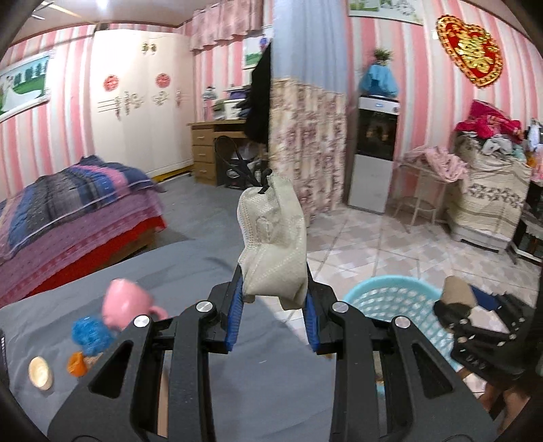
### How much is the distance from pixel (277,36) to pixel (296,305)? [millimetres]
My estimate is 1144 mm.

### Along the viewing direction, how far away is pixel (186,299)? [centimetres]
Close to 31.5 cm.

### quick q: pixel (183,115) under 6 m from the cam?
yes

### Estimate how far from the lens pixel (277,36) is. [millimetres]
757 mm.

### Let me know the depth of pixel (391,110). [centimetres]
I'd estimate 134.9 cm.

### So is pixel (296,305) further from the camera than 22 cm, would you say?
no

